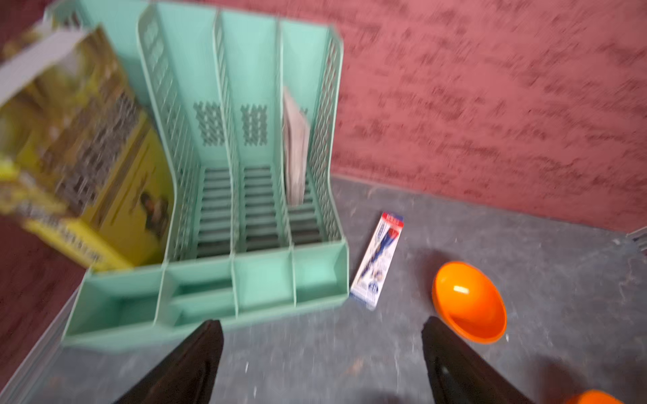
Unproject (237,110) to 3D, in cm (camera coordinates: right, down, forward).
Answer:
(-15.8, -15.8, 42.7)

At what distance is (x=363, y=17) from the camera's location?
0.338 metres

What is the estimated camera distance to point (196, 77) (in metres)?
0.373

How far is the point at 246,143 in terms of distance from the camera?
48.4 centimetres

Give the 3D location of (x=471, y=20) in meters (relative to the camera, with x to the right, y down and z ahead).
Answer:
(0.216, -0.242, 0.324)

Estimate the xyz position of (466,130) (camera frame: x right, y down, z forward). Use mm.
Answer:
(290, -131, 452)

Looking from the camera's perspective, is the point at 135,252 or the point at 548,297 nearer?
the point at 135,252

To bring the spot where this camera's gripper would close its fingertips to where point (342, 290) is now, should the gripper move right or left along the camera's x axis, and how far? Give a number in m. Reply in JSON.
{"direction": "right", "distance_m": 0.034}

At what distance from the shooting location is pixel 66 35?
0.689 feet

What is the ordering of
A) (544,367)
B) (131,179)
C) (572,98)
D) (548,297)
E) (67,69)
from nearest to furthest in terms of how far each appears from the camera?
1. (67,69)
2. (131,179)
3. (544,367)
4. (572,98)
5. (548,297)

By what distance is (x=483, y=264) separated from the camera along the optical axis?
0.455m

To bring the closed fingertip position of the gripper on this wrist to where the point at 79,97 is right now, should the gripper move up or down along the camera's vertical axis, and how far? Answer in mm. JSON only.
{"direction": "up", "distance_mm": 137}

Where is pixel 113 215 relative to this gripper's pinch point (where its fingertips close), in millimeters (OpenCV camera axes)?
(-225, -35, 151)

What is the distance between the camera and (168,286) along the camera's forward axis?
0.287 metres

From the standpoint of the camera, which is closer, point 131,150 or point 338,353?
point 131,150

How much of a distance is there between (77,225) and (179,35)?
277 millimetres

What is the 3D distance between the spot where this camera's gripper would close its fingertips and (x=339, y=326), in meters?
0.293

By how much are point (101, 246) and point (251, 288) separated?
180 mm

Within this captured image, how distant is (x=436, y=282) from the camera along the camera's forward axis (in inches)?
14.10

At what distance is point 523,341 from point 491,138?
349 millimetres

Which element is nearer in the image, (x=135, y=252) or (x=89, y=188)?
(x=89, y=188)

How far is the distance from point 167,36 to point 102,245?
28.0cm

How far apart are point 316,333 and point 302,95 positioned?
1.242ft

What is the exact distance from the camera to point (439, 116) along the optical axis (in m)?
0.437

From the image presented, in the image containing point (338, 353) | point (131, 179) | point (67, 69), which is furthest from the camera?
point (338, 353)

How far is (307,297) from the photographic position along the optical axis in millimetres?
365

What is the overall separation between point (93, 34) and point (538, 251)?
788mm
